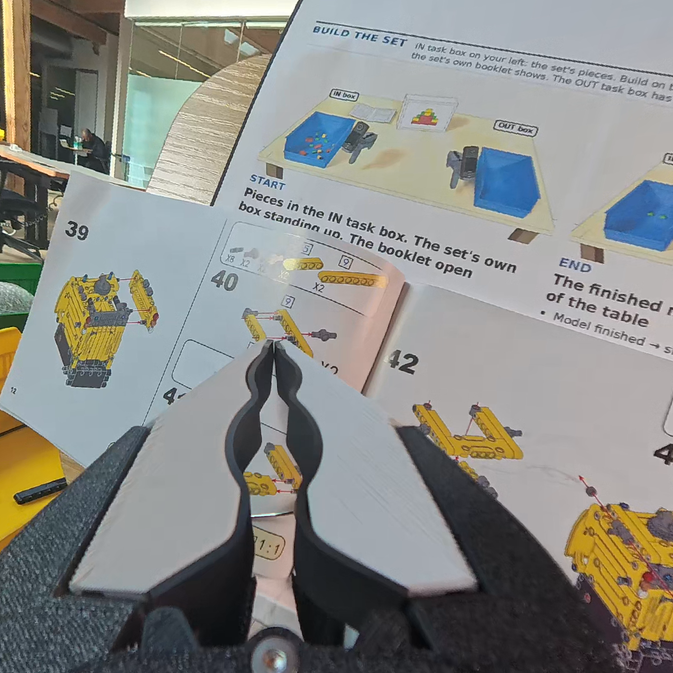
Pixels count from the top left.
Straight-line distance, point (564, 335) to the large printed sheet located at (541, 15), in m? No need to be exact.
It's about 0.14 m.
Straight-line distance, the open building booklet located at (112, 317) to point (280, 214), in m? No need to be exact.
It's about 0.09 m.
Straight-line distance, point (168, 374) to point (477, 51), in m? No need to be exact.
It's about 0.19 m.
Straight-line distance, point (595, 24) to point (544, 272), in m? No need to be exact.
It's about 0.11 m.
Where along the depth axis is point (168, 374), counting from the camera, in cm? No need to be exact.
Looks like 17 cm.
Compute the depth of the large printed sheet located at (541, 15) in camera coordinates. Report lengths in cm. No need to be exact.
Roughly 21 cm from the viewpoint.
